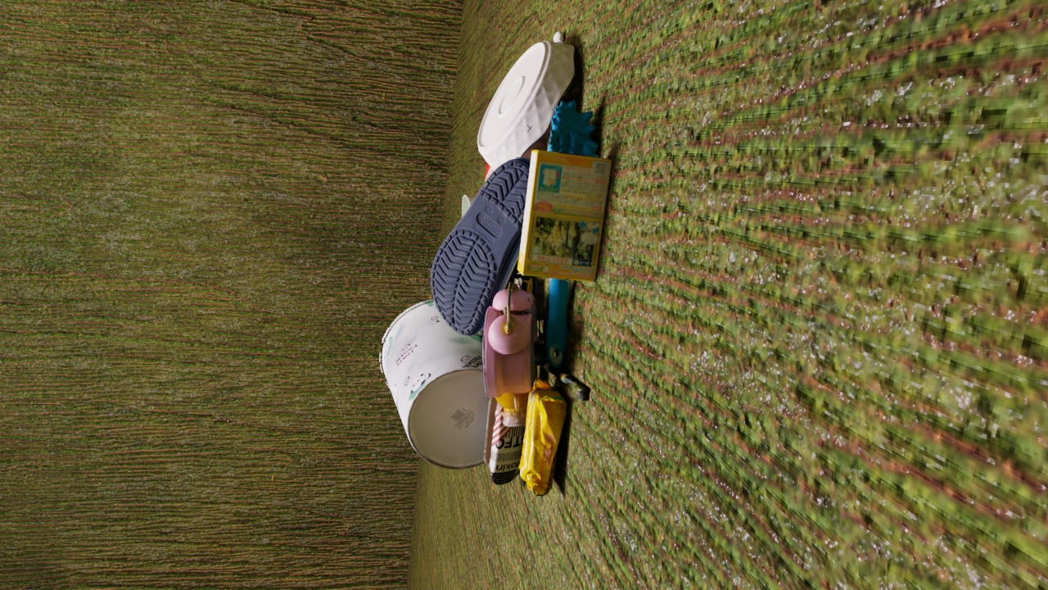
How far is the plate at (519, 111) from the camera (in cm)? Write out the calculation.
Opposite edges: (559, 32), (488, 172)
Physical span parallel to the image plane ~ 22.2 cm
Span in pixels = sqrt((559 - 488)**2 + (172 - 32)**2) = 157 px
Focal length ~ 750 px
Depth = focal length * physical span / span in pixels = 750 * 22.2 / 157 = 106.1 cm
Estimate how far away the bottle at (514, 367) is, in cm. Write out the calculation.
Opposite edges: (510, 291), (510, 426)
Physical span parallel to the image plane ~ 19.2 cm
Span in pixels = 426 - 291 = 135 px
Depth = focal length * physical span / span in pixels = 750 * 19.2 / 135 = 106.7 cm
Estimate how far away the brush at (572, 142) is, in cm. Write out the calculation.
Opposite edges: (567, 103), (562, 366)
Physical span parallel to the image plane ~ 32.2 cm
Span in pixels = sqrt((567 - 562)**2 + (366 - 103)**2) = 263 px
Depth = focal length * physical span / span in pixels = 750 * 32.2 / 263 = 91.8 cm
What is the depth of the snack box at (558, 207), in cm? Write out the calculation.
Opposite edges: (572, 154), (557, 279)
Physical span parallel to the image plane ~ 14.1 cm
Span in pixels = sqrt((572 - 557)**2 + (279 - 154)**2) = 126 px
Depth = focal length * physical span / span in pixels = 750 * 14.1 / 126 = 83.9 cm
